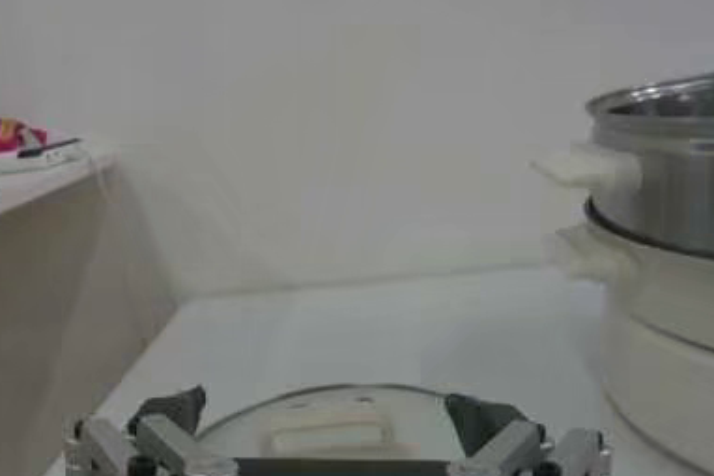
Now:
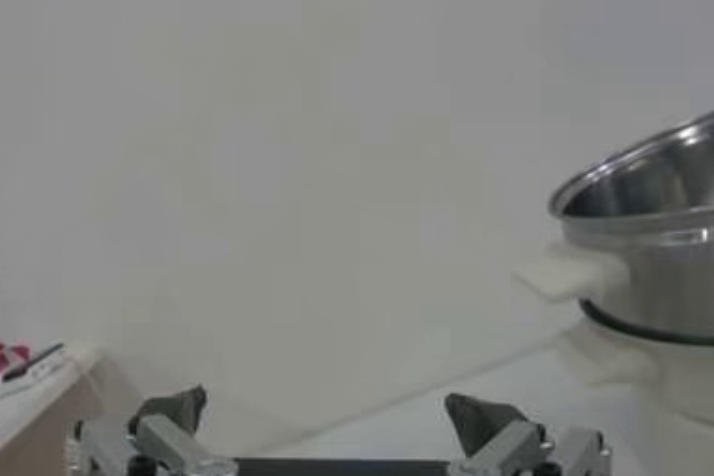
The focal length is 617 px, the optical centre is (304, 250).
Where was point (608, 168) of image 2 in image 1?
[655, 93]
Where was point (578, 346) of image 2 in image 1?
[568, 238]
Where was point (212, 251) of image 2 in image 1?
[244, 85]
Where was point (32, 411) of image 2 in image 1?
[41, 187]
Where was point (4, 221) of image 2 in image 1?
[47, 1]
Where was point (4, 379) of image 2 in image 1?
[19, 156]
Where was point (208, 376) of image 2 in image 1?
[214, 209]
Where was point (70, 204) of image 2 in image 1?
[115, 1]
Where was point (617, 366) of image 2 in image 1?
[600, 263]
